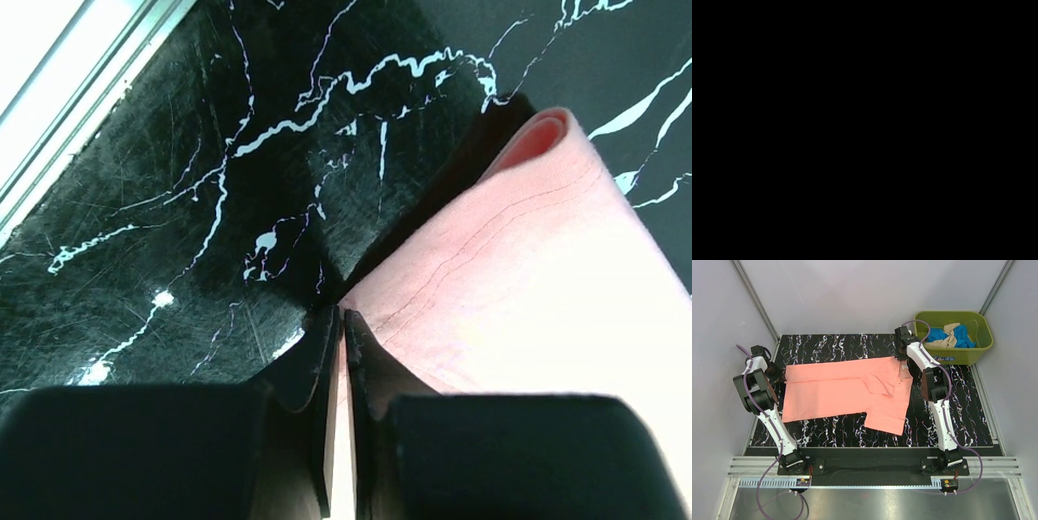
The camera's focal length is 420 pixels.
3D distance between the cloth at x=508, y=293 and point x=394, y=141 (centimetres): 7.7
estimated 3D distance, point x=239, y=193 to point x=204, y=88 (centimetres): 2.9
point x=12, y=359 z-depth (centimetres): 12.8
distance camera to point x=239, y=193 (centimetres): 12.0
